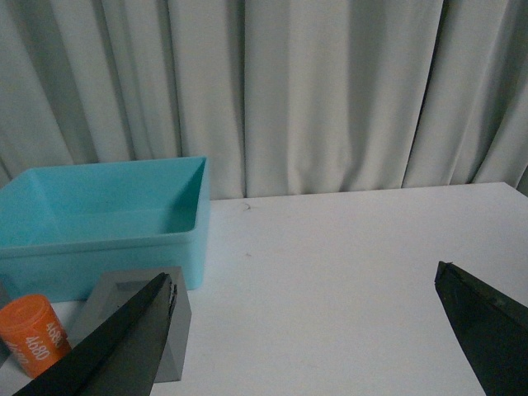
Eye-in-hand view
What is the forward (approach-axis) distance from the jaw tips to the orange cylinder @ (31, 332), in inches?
about 5.2 in

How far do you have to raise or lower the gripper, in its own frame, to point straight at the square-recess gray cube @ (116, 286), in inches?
down by 7.4 in

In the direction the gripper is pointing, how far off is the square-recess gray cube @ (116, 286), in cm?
about 18.4 cm

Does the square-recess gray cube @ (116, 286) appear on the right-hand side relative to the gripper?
no

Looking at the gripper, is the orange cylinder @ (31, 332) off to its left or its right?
left

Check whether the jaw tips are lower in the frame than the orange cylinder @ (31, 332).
no

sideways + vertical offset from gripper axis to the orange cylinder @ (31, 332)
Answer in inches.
left by 9.1 in and down by 7.7 in

